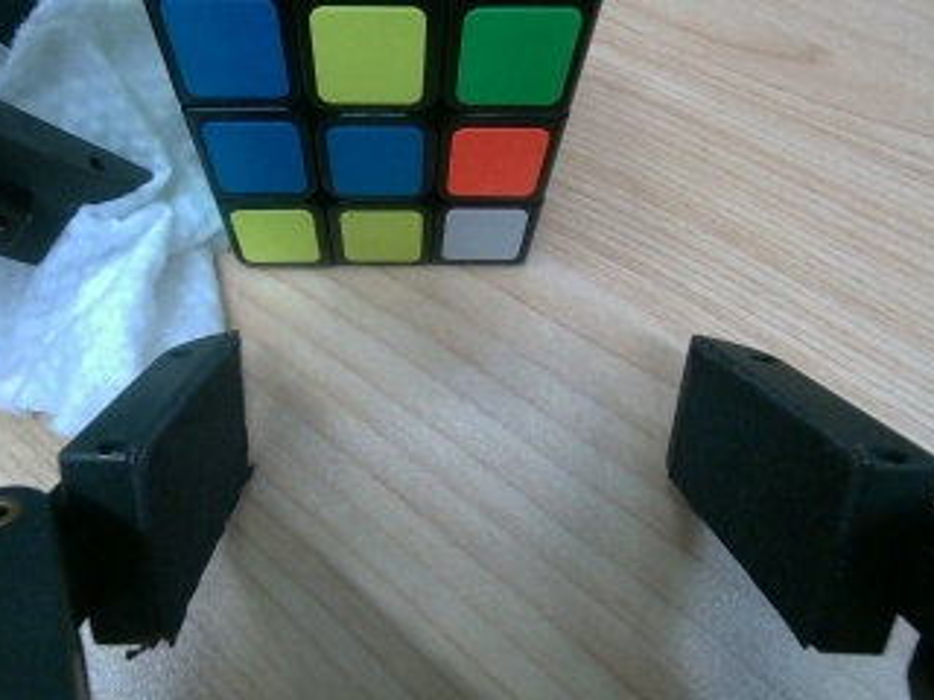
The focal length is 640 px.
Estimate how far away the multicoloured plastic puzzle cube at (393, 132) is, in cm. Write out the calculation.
Real size ~ 5.4 cm
Endpoints: (194, 132), (561, 132)
Apparent size = 561 - 194 = 367 px
Depth = focal length * real size / apparent size = 640 * 5.4 / 367 = 9.4 cm
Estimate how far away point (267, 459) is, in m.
0.104
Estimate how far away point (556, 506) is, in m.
0.100
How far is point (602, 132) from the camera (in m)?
0.140
